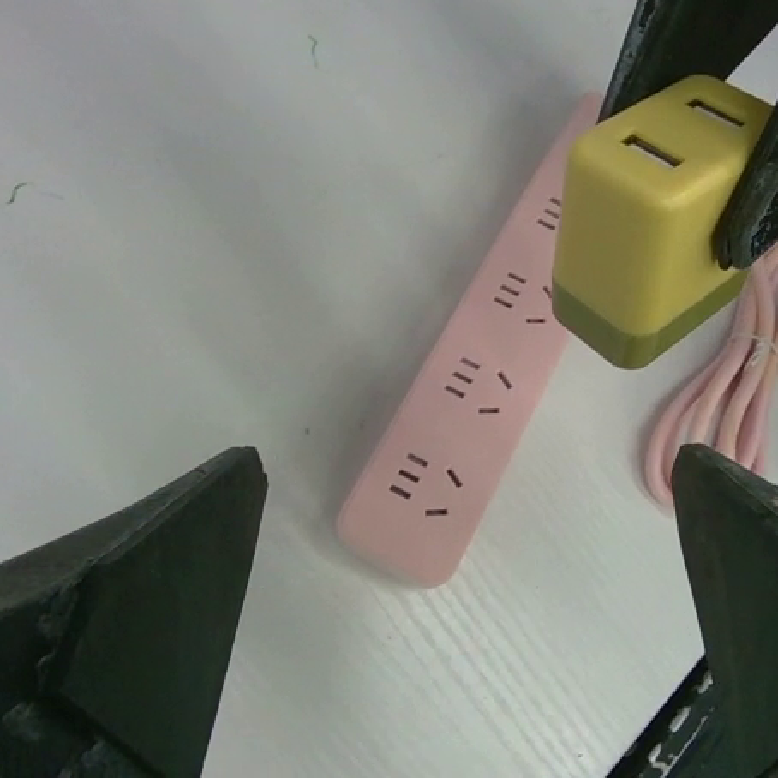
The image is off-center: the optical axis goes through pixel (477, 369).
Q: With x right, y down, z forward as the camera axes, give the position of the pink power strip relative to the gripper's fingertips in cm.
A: -1.4, 1.7, 10.7
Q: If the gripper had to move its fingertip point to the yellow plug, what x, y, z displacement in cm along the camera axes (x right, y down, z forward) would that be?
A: 3.4, -5.5, -2.0
